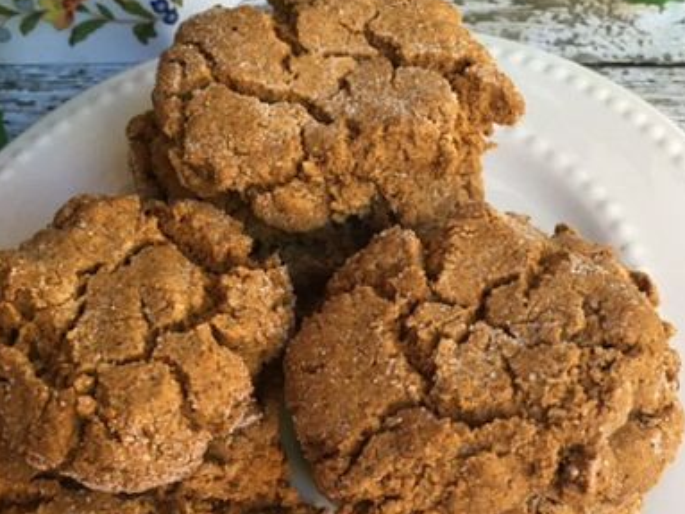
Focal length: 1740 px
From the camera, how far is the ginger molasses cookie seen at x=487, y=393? 37.1 centimetres
